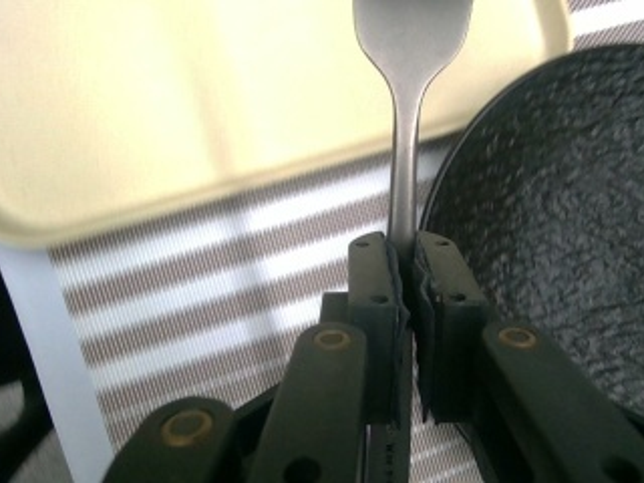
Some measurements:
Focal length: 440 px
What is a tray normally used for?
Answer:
Carrying or serving food
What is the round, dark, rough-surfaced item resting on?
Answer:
It is resting on a striped mat.
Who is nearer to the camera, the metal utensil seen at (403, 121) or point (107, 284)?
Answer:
the metal utensil seen at (403, 121)
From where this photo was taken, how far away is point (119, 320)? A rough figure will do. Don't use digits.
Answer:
one hundred ninety-four millimetres
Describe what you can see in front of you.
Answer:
A black gripper is holding a metal utensil above a striped mat, with a pale yellow tray on one side and a round black textured dish on the other.
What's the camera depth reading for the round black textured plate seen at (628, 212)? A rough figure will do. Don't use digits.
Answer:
one hundred ninety-two millimetres
